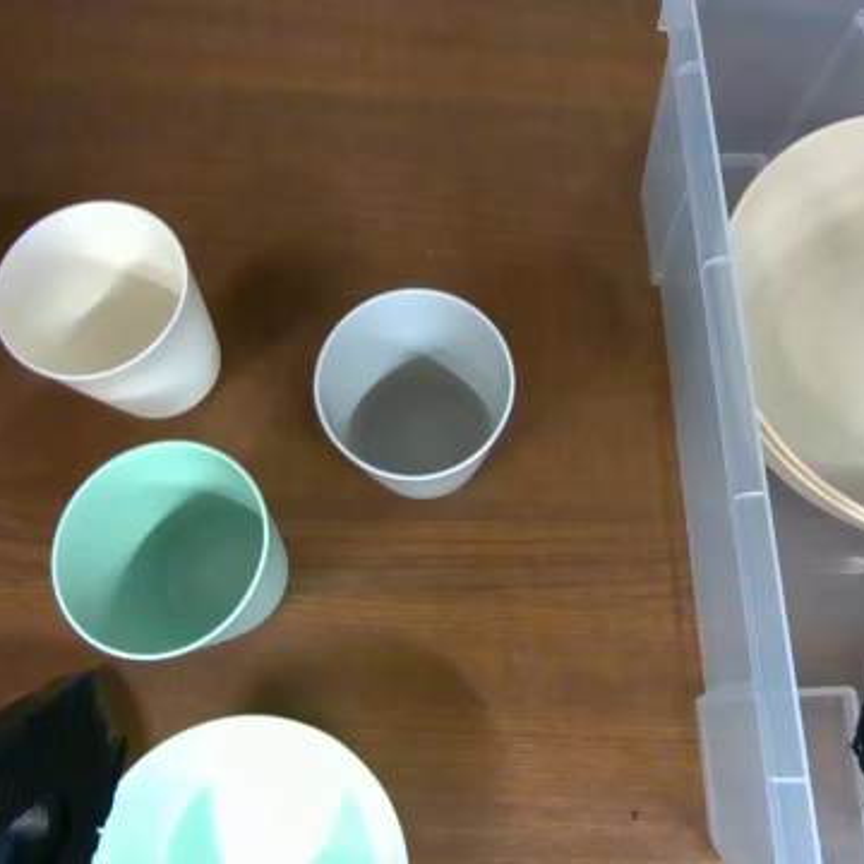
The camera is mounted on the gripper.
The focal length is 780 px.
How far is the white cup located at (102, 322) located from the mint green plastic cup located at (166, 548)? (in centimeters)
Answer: Roughly 10.9 centimeters.
